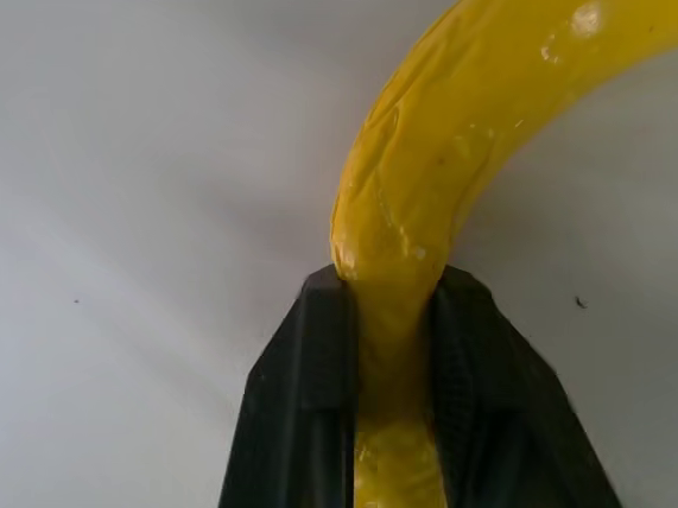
The spot at pixel (540, 27) or the spot at pixel (227, 167): which one is nearer the camera?
Answer: The spot at pixel (540, 27) is nearer the lens.
Distance between the spot at pixel (388, 194) and the spot at pixel (287, 186) please
Answer: Roughly 0.037 m in a straight line.
The spot at pixel (365, 179) is how far from the camera?
Answer: That's 0.072 m.
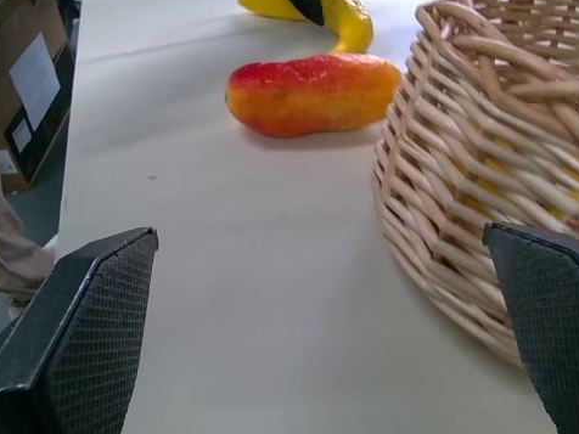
The spot at pixel (556, 201) or the spot at pixel (113, 309): which one is nearer the camera?
Answer: The spot at pixel (113, 309) is nearer the lens.
Distance between the spot at pixel (556, 201) and the spot at pixel (264, 159) please
Answer: Roughly 0.171 m in a straight line.
The spot at pixel (217, 219) is how far from the camera?
Answer: That's 0.245 m.
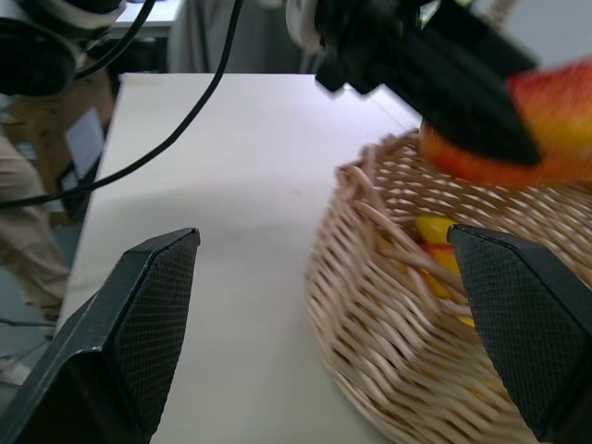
The spot at pixel (63, 73) or the spot at pixel (445, 337): which one is nearer the camera?
Answer: The spot at pixel (445, 337) is nearer the lens.
Distance between the spot at pixel (413, 290) and the spot at pixel (445, 337) please
Answer: Roughly 0.020 m in a straight line.
The spot at pixel (377, 428) is how far from the camera?
Answer: That's 0.186 m.
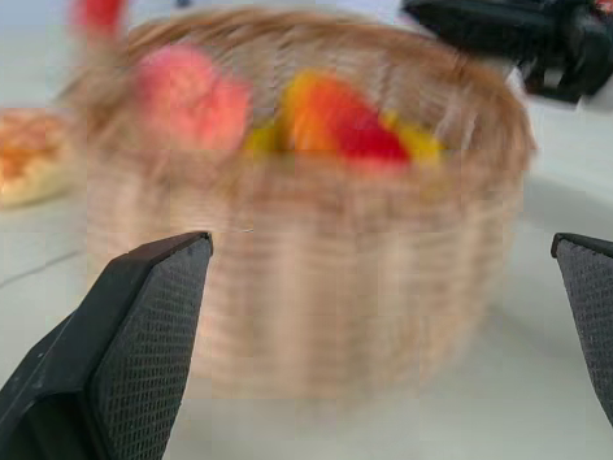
The spot at pixel (30, 200) or the spot at pixel (100, 395): which one is nearer the camera?
Answer: The spot at pixel (100, 395) is nearer the lens.
Distance between the spot at pixel (504, 87) and the spot at pixel (361, 243) please
Answer: Roughly 0.125 m in a straight line.
The spot at pixel (430, 26) is how far from the camera?
Answer: That's 0.245 m.
